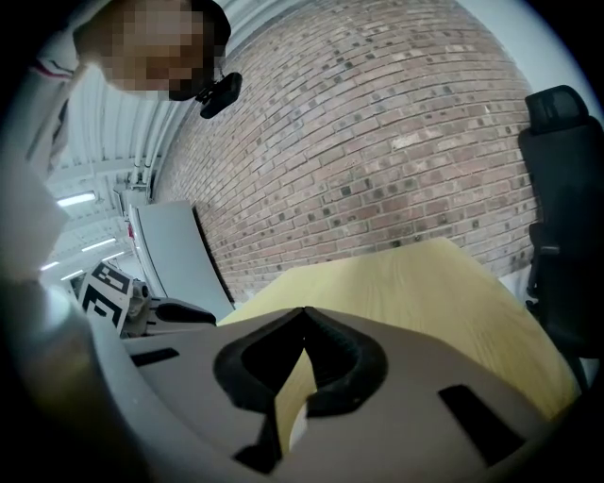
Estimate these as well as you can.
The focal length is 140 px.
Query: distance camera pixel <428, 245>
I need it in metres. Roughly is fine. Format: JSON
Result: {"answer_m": 0.32}
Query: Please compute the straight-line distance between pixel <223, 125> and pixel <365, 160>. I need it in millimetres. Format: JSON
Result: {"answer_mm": 1045}
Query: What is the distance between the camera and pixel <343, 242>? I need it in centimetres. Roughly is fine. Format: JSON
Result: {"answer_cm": 69}
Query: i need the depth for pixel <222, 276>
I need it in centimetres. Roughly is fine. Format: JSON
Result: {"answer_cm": 133}
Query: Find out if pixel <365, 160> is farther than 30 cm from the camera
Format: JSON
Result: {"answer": true}
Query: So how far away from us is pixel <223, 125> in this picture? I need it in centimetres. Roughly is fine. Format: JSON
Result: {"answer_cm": 83}
